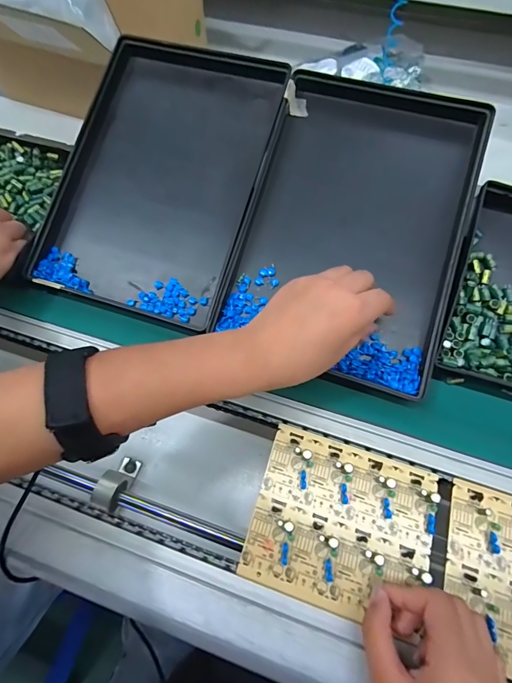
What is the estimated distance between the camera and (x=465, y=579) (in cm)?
29.3

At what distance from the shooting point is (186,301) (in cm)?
36.1

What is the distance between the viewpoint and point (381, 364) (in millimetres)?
334

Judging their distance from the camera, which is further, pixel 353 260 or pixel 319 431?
pixel 353 260

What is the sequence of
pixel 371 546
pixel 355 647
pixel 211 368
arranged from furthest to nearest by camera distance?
pixel 371 546 > pixel 355 647 > pixel 211 368

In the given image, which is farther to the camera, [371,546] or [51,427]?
[371,546]

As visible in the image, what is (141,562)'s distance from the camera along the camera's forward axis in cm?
28.6

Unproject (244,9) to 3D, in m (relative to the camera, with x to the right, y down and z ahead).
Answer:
(-0.022, -0.605, 0.653)

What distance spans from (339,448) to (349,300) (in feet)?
0.48

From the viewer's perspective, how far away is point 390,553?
0.30 metres

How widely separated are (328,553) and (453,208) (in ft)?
1.07

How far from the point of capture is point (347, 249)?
37.3cm

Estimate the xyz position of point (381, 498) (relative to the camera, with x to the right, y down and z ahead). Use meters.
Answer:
(0.103, 0.128, 0.315)

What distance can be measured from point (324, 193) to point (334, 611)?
0.36 m

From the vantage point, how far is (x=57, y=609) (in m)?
0.90

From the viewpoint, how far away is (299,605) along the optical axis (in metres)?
0.28

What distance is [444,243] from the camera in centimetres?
35.4

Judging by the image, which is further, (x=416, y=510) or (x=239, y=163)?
(x=239, y=163)

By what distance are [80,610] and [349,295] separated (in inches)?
33.98

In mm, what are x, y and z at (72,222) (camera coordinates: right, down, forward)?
(-195, -127, 388)

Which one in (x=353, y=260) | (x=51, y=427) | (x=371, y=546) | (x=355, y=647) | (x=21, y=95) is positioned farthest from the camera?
(x=21, y=95)

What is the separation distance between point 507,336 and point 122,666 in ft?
1.66

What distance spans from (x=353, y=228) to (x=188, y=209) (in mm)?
168
